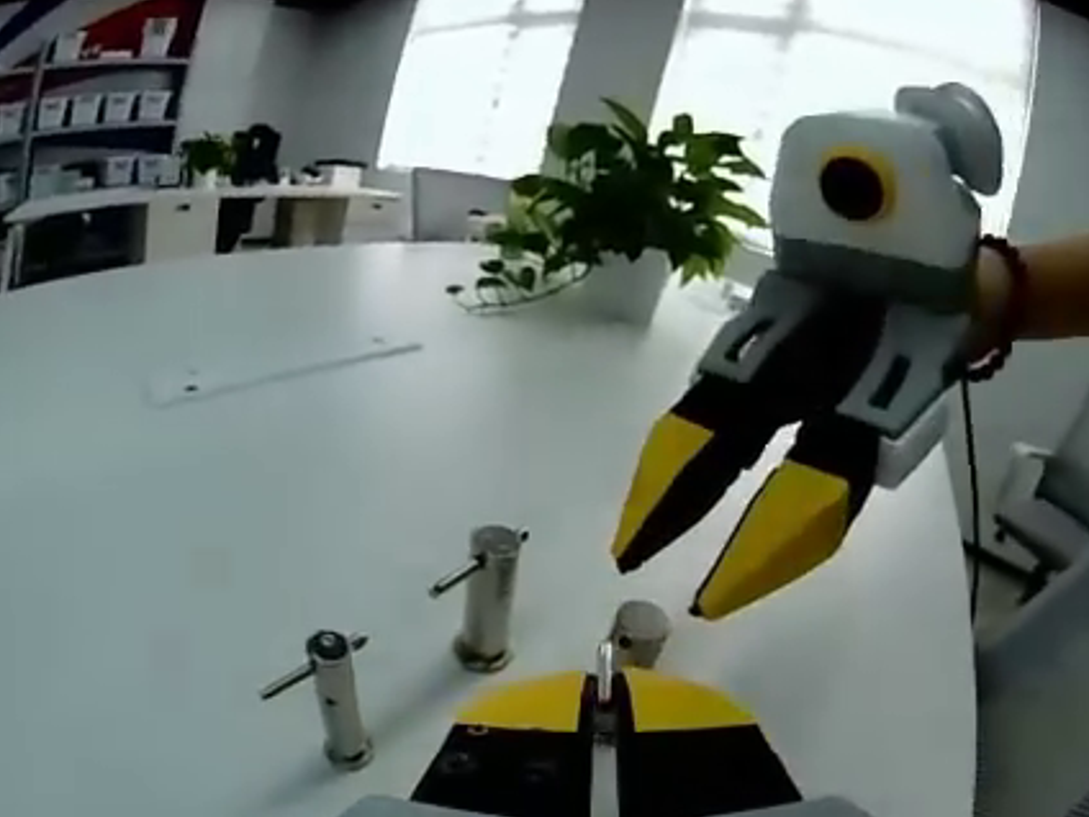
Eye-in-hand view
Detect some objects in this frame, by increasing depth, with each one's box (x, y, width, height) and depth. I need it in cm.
short metal cylinder: [306, 629, 66, 142]; 15.0 cm
short metal cylinder: [452, 524, 72, 149]; 21.0 cm
green potted plant: [475, 100, 288, 224]; 77.2 cm
gray mesh chair: [411, 167, 98, 75]; 161.1 cm
white desk: [0, 182, 401, 111]; 196.4 cm
green potted plant: [180, 134, 54, 54]; 229.0 cm

